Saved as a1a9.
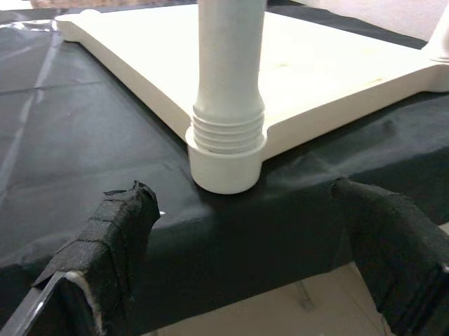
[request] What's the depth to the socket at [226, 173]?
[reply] approximately 19.3 cm
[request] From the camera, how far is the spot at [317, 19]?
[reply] approximately 68.9 cm
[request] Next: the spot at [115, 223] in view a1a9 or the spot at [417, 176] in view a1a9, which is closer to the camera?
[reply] the spot at [115, 223] in view a1a9
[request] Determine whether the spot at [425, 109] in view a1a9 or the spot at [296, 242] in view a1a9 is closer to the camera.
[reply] the spot at [296, 242] in view a1a9
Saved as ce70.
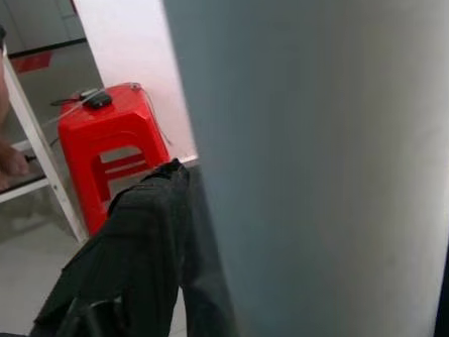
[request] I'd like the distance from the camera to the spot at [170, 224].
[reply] approximately 8.3 cm
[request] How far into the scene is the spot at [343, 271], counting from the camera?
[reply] approximately 5.8 cm
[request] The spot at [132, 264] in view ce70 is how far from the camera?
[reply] approximately 6.8 cm
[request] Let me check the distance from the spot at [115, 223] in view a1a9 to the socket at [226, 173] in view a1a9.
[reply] approximately 12.5 cm
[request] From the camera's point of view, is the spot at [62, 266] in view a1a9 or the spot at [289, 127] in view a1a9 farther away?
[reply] the spot at [289, 127] in view a1a9
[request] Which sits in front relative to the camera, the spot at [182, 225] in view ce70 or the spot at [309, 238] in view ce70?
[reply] the spot at [309, 238] in view ce70
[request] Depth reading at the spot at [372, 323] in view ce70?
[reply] approximately 6.2 cm
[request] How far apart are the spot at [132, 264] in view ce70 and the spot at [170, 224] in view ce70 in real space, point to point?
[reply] approximately 1.5 cm
